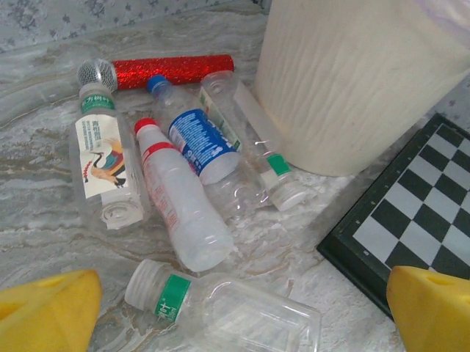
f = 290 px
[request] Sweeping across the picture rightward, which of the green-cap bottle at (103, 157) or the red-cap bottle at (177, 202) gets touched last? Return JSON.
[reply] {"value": "the red-cap bottle"}
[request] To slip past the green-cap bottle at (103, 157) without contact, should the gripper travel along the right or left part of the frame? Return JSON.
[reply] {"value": "right"}
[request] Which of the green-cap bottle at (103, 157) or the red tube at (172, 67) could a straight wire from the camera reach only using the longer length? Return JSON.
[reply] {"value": "the red tube"}
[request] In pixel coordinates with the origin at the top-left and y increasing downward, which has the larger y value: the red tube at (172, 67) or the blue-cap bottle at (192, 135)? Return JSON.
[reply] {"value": "the blue-cap bottle"}
